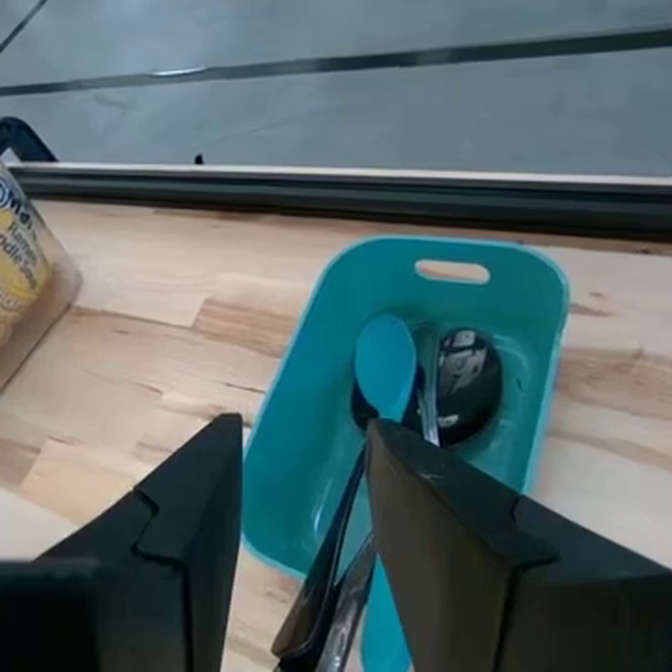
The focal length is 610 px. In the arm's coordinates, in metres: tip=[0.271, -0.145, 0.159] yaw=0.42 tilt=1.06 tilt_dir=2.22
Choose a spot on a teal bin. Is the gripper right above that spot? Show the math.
Teal bin: at (493, 290)
Where the gripper would land: (442, 636)
Gap right in the image: about 0.053 m
Gap up in the image: about 0.133 m
Image right, in the arm's axes = (cos(yaw), sin(yaw)) = (cos(0.42), sin(0.42)) = (0.913, 0.408)
Image up, in the arm's axes = (-sin(yaw), cos(yaw)) = (-0.408, 0.913)
Move = gap right * image right + gap up * image up = 0.053 * (0.913, 0.408) + 0.133 * (-0.408, 0.913) = (-0.006, 0.143) m
Goal = tip + move = (0.271, -0.145) + (-0.006, 0.143) = (0.265, -0.002) m
Distance to move = sqrt((-0.006)^2 + 0.143^2) = 0.143 m
Lined up (within 0.02 m)? 0.143 >= 0.02, so no
